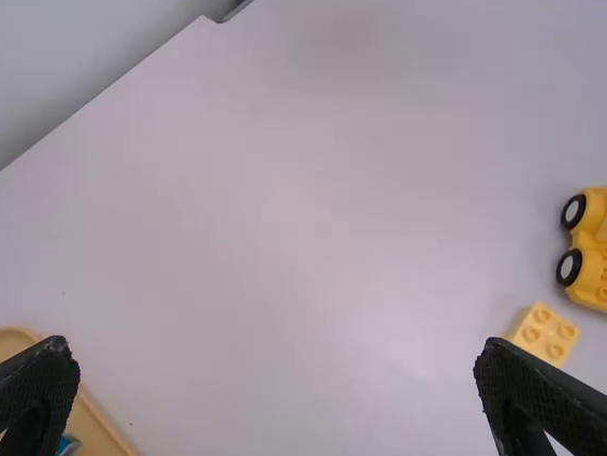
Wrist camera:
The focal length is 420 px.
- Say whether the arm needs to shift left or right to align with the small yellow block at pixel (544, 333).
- Right.
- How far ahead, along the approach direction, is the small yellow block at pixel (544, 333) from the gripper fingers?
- Approx. 14.2 centimeters.
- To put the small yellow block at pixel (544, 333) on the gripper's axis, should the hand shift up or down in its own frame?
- Down.
